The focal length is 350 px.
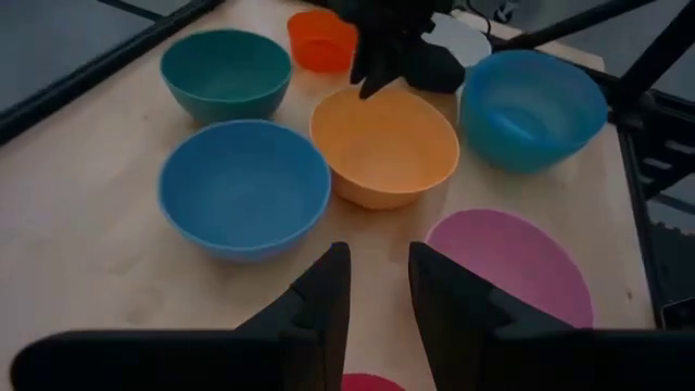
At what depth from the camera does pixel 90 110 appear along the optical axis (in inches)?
17.31

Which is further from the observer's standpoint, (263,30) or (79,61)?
(79,61)

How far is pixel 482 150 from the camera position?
46.7 cm

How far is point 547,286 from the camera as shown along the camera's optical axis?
0.329 meters

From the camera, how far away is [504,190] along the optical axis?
46.4cm

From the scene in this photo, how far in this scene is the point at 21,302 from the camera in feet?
0.972

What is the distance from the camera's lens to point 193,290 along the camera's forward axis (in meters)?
0.324

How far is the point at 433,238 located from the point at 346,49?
379 mm

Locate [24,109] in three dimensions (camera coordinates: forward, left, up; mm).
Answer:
(404, 378, 105)

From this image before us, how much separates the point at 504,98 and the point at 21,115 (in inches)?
24.06

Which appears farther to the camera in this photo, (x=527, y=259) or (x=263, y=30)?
(x=263, y=30)

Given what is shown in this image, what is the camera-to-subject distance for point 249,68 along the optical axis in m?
0.478

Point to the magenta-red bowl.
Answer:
(369,382)

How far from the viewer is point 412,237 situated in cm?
39.7

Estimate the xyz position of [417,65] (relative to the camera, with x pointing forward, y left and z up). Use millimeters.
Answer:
(323, -62, 123)

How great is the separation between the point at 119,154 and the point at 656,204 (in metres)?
2.019

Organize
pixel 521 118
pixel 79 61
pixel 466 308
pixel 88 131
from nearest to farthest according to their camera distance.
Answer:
1. pixel 466 308
2. pixel 88 131
3. pixel 521 118
4. pixel 79 61

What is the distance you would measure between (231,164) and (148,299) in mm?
148
